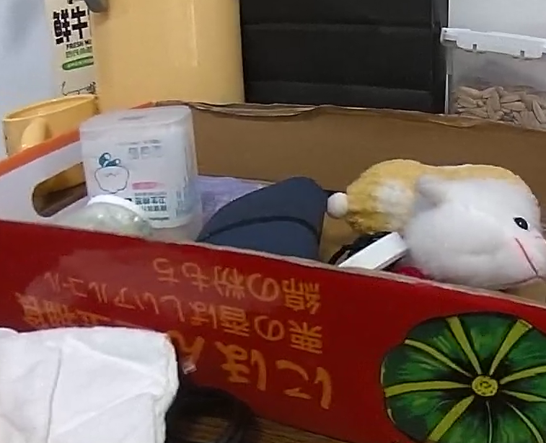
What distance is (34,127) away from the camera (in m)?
0.433

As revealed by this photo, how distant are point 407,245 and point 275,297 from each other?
7.4 centimetres

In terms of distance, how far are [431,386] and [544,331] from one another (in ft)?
0.128

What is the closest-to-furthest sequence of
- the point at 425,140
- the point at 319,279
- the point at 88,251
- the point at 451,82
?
the point at 319,279 < the point at 88,251 < the point at 425,140 < the point at 451,82

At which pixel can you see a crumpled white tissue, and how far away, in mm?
[49, 417], 163 mm

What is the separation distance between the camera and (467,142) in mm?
334

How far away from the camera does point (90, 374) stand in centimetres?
17.4

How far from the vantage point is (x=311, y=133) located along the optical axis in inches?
15.07

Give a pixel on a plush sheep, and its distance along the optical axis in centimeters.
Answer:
(474, 230), 19.5 centimeters

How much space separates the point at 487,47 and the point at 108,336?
39.8 centimetres

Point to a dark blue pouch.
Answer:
[273,219]

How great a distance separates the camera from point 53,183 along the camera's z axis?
34.1cm

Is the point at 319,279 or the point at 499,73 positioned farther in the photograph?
the point at 499,73

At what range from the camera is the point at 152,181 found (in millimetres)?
297

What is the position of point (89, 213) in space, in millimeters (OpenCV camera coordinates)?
(-96, -7, 273)

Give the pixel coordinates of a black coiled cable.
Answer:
(208, 431)

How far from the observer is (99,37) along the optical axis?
45.0 centimetres

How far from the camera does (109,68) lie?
45.7 cm

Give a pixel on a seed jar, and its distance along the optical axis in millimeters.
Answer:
(503, 86), 446 millimeters

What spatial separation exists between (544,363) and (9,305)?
0.228 meters

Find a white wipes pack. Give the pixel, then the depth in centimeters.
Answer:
[139,165], 29.4 centimeters

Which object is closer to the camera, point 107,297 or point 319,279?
point 319,279

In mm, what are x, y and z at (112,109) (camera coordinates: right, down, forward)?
(-146, -107, 472)
